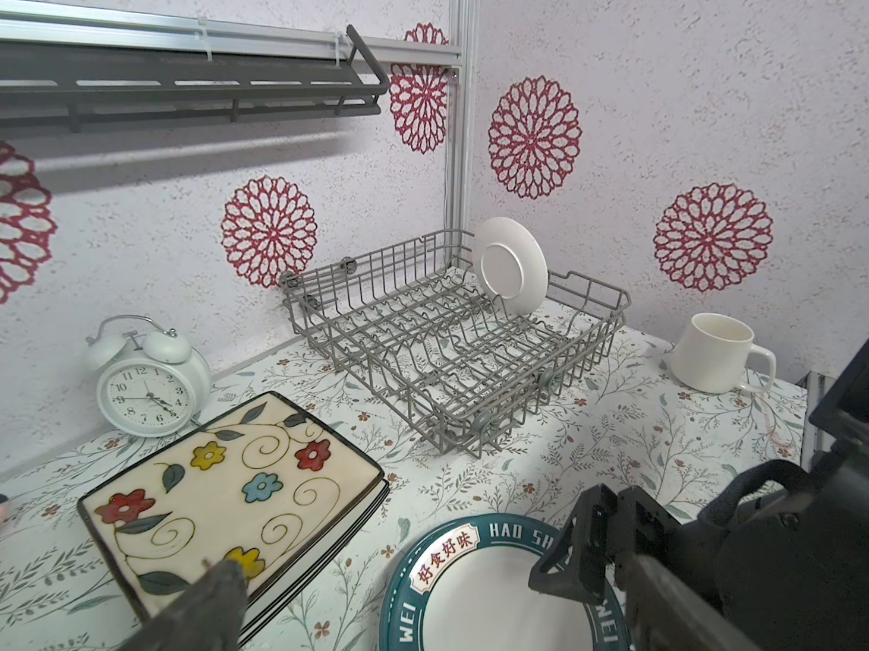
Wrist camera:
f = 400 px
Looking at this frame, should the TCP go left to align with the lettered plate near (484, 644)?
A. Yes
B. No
B
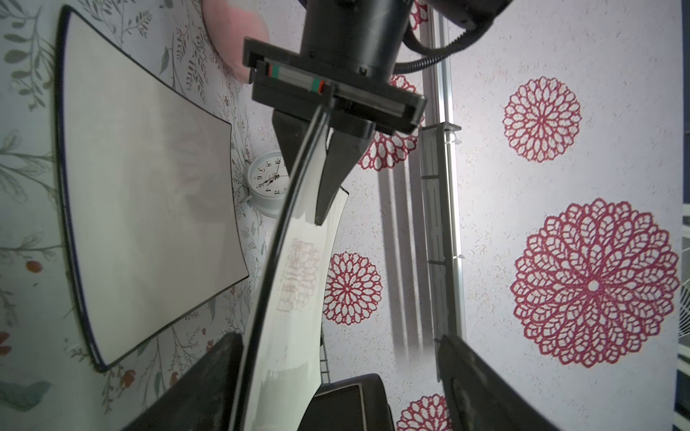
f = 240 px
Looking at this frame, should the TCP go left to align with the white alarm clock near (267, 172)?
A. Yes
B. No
A
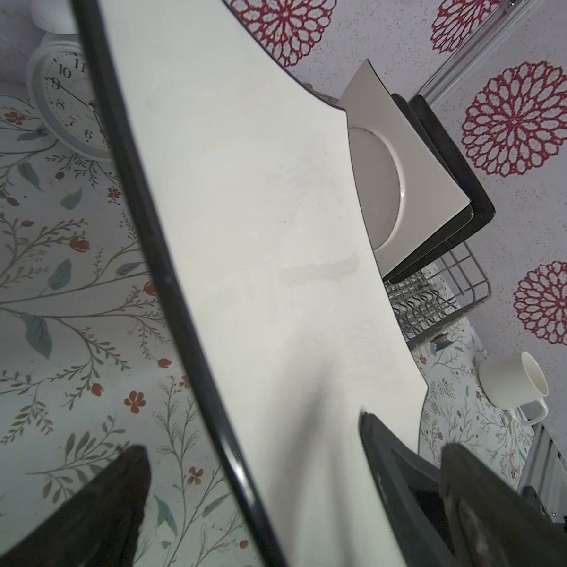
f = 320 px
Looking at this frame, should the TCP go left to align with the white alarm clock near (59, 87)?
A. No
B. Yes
B
